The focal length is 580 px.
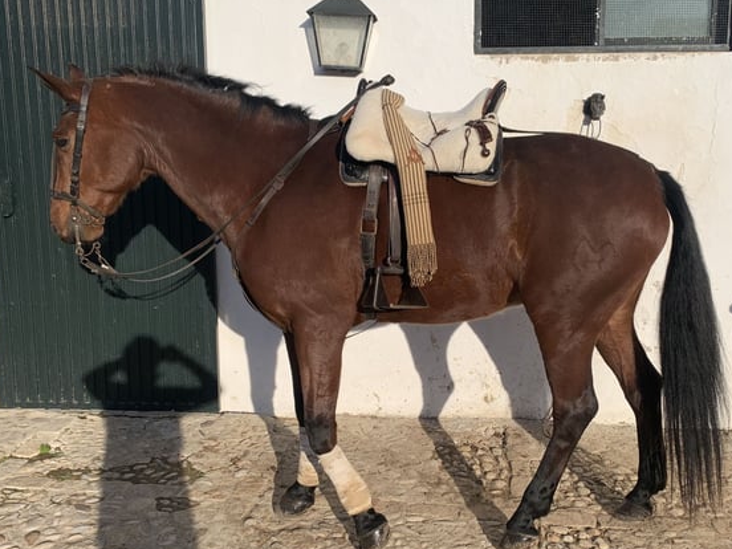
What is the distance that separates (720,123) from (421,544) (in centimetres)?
288

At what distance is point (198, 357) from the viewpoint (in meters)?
3.95

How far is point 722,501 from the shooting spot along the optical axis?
2583 millimetres

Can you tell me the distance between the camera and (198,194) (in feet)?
8.70

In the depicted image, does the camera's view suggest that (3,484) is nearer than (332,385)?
No

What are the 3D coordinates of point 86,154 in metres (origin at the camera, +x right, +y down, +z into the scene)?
(-1.16, -0.50, 2.53)

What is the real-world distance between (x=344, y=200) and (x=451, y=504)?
60.3 inches

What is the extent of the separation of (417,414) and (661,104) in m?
2.45

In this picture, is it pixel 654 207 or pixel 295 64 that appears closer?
pixel 654 207

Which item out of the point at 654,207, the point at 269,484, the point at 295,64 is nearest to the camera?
the point at 654,207

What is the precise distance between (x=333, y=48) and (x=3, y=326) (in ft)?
9.37

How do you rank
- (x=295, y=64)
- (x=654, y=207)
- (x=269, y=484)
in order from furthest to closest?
(x=295, y=64) → (x=269, y=484) → (x=654, y=207)

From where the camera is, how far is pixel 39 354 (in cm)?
407

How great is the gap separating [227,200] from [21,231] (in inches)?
82.7

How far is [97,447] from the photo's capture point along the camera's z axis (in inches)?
138

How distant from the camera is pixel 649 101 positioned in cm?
335

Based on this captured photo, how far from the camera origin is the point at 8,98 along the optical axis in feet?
12.6

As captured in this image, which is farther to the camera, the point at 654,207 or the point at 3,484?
the point at 3,484

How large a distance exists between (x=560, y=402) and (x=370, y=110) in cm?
146

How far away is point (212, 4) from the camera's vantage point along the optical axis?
365 centimetres

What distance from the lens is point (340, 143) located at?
8.21 feet

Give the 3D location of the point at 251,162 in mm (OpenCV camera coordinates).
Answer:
(-500, -494, 2601)

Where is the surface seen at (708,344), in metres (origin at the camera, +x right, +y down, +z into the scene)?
(1.55, 0.32, 2.53)
